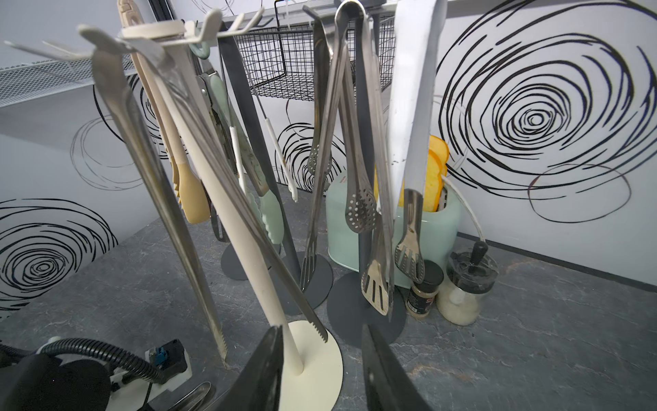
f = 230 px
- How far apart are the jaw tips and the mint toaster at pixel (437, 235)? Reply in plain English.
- The gap between the jaw tips and the mint toaster at pixel (437, 235) is about 11.9 inches.
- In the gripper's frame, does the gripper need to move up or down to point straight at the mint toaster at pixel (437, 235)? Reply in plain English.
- To aim directly at the mint toaster at pixel (437, 235), the end effector must shift, in its own frame, down.
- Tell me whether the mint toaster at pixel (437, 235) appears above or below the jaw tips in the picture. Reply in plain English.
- In the picture, the mint toaster at pixel (437, 235) is above the jaw tips.
